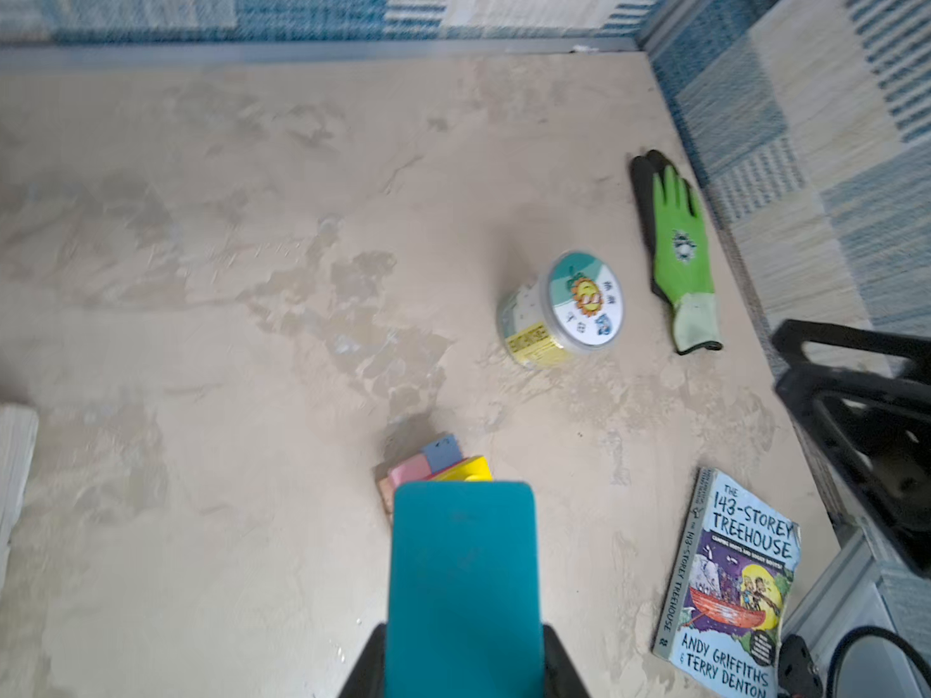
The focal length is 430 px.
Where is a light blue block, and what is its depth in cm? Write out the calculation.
Position in the image: (464, 621)
Edges: (388, 609), (539, 609)
Size in the image = 539 - 388 = 151 px
Actual size ≈ 2.9 cm
Distance from the camera = focal length * actual size / size in the image = 430 * 2.9 / 151 = 8.3 cm
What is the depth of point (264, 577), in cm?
30.1
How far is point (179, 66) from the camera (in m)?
0.342
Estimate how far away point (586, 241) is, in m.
0.489
